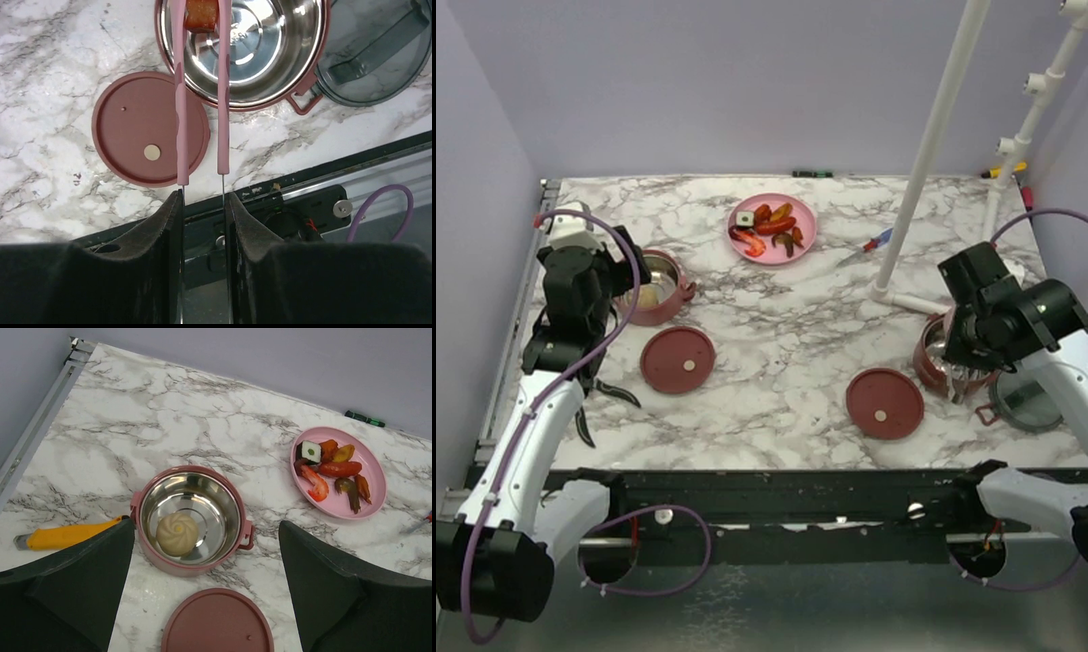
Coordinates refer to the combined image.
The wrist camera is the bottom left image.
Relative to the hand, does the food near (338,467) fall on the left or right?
right
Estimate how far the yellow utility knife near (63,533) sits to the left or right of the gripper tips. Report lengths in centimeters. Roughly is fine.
20 left
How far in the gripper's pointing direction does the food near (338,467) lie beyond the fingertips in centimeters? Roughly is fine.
27
